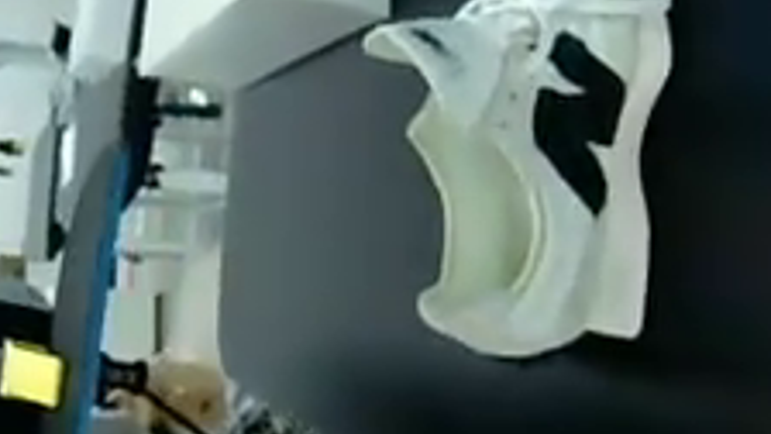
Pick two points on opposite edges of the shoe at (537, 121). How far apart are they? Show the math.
Actual size ≈ 14.1 cm
Endpoints: (417, 147), (656, 96)
Size in the image = √((656 - 417)² + (147 - 96)²) = 244 px
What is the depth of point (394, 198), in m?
0.627
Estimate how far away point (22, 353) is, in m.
0.307
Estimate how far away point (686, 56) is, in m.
0.381
